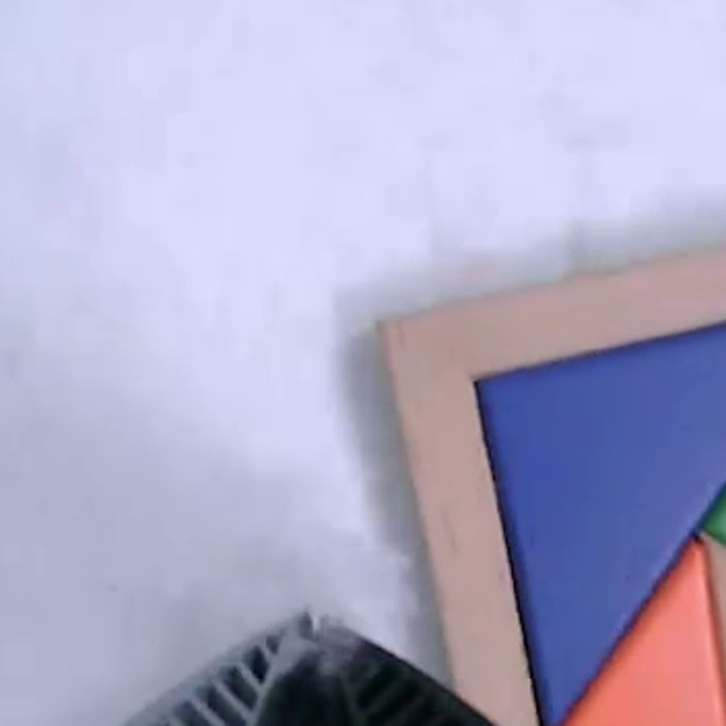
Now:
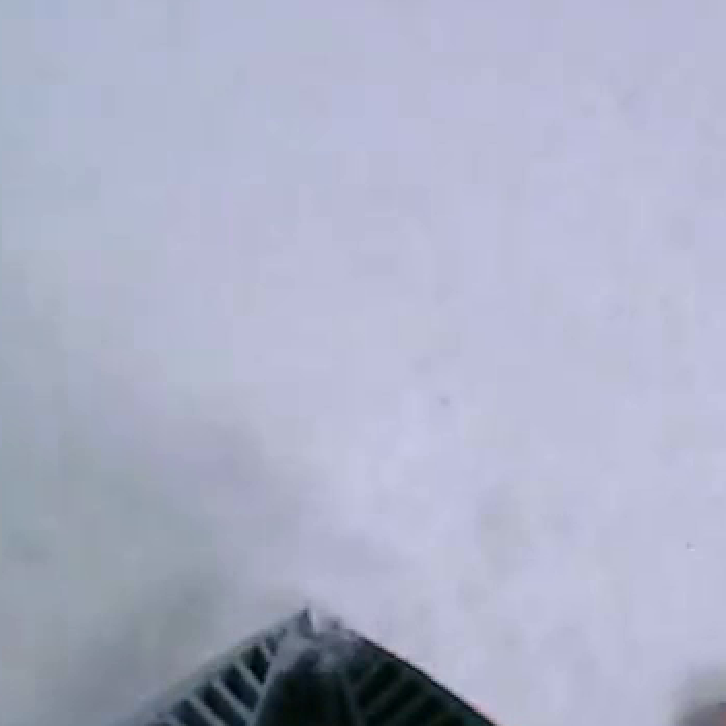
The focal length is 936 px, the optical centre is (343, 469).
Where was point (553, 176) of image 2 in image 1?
out of view
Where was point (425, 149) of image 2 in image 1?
out of view
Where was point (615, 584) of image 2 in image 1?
[263, 216]
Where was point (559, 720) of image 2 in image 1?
[235, 390]
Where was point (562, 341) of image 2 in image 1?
out of view
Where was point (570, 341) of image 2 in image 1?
out of view
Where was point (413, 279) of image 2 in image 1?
out of view
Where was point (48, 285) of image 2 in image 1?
out of view
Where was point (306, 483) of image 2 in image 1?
out of view
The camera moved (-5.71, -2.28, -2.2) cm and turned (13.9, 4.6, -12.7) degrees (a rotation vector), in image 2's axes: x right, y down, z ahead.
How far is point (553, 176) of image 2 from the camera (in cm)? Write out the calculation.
Match in image 1: out of view, so can't triangulate
Depth by eye ≈ 14.3 cm
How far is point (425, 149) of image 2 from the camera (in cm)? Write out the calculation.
Match in image 1: out of view, so can't triangulate
Depth by eye ≈ 14.2 cm
